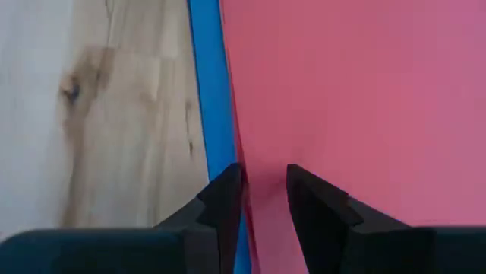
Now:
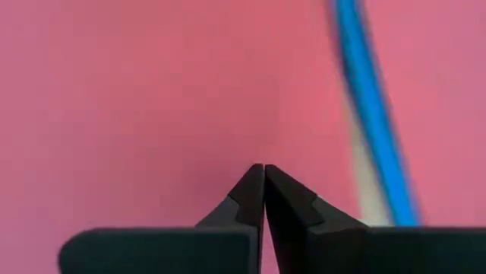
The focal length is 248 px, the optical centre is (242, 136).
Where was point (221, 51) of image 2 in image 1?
out of view
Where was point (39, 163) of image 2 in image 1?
out of view
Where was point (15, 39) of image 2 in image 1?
out of view
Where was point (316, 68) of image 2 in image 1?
out of view
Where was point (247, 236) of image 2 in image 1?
on the gripper
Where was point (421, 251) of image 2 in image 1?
on the gripper
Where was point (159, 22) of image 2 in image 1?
out of view
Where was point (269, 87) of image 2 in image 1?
out of view
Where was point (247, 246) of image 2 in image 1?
on the gripper
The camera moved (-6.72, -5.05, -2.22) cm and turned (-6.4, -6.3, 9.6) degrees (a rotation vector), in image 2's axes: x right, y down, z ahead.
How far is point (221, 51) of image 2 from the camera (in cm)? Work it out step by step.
Same point in image 1: out of view, so can't triangulate
Depth ≈ 12.4 cm
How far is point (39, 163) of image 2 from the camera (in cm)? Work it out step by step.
Same point in image 1: out of view, so can't triangulate
Depth ≈ 11.1 cm
